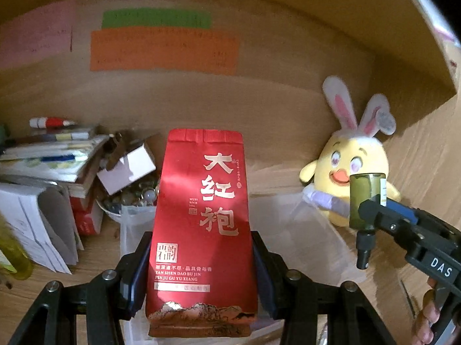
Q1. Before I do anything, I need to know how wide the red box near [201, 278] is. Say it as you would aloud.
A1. Five centimetres.

